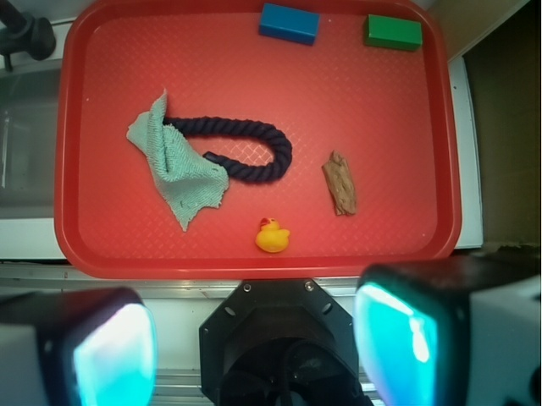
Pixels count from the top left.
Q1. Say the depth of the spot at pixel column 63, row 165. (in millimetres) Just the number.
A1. 263

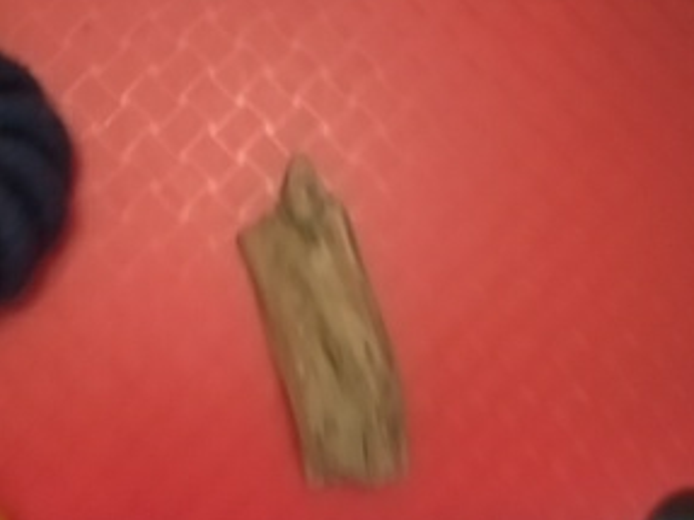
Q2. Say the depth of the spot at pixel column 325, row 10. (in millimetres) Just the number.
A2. 166

